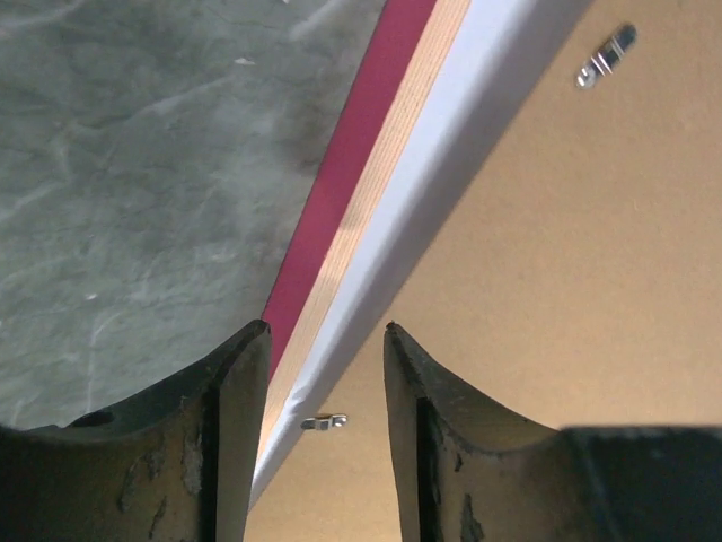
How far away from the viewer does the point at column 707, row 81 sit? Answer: 7.4 inches
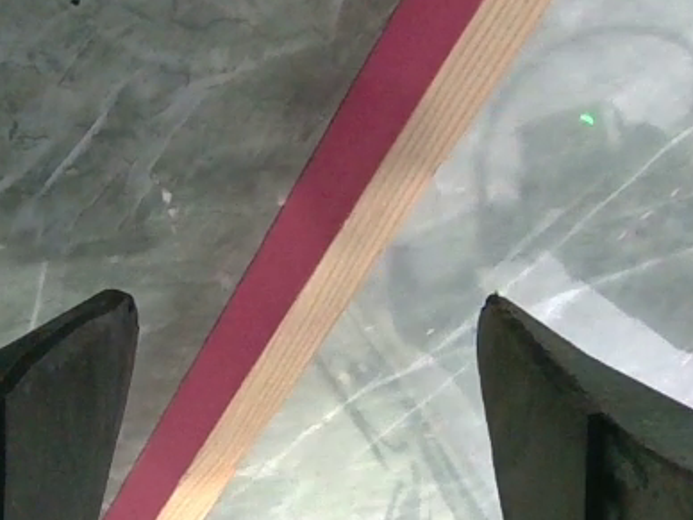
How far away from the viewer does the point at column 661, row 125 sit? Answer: 8.2 inches
